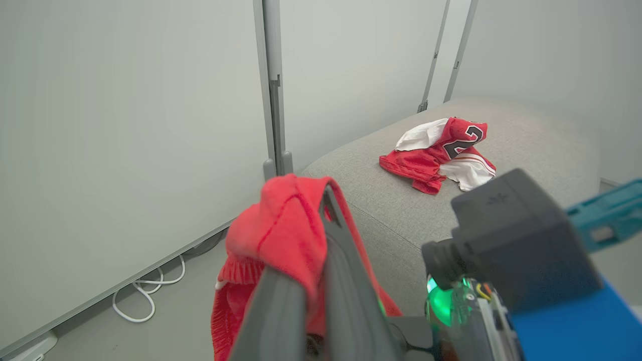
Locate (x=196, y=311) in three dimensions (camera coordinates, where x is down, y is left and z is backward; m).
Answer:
(0.355, 0.323, -0.619)

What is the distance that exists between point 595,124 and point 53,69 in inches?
63.66

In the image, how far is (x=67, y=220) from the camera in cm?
46.6

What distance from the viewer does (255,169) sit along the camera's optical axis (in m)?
0.777

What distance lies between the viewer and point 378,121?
1.200 m

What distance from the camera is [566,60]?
37.01 inches

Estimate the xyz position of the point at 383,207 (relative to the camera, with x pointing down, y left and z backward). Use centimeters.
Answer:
(6.2, -11.4, -45.0)

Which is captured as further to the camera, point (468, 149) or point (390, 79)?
point (390, 79)

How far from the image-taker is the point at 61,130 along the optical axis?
41.0 cm

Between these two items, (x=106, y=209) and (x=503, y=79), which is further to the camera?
(x=503, y=79)

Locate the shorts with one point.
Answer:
[281, 225]

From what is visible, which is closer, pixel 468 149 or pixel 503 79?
pixel 468 149

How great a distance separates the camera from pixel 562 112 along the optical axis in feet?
3.070

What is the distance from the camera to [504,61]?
110.5 centimetres

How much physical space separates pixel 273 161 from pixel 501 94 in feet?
3.753

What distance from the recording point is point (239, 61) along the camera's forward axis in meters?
0.602

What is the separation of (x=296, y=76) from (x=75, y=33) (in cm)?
49.5

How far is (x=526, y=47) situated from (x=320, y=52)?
94.7 cm
